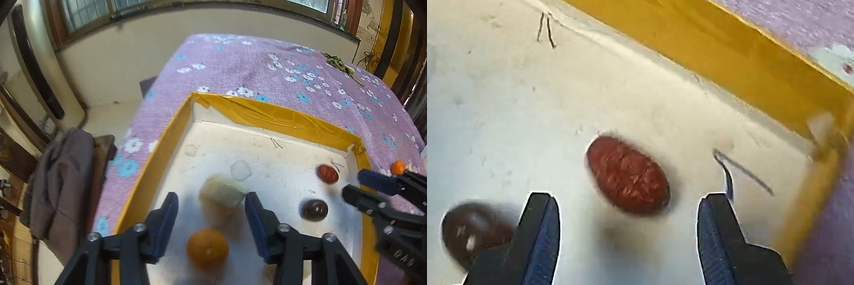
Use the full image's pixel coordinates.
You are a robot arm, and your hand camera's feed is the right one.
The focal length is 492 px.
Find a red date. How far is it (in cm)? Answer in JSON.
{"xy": [627, 172], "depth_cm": 14.9}
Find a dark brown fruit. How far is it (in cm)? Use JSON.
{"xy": [473, 231], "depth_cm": 13.1}
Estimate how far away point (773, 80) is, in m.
0.148
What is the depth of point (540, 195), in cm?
11.7
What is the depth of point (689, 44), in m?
0.165
